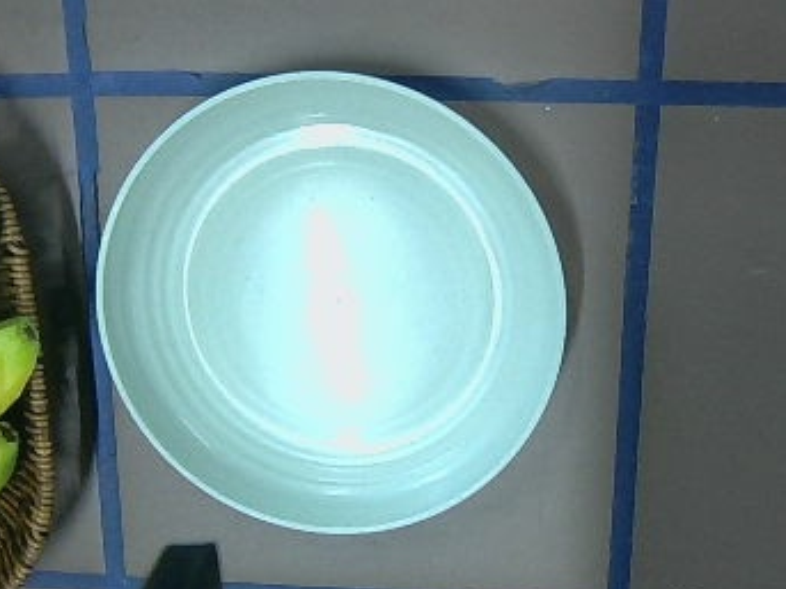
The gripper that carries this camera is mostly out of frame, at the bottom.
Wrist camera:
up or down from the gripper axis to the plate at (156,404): down
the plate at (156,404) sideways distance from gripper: left 6 inches
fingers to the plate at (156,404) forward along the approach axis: 12 inches
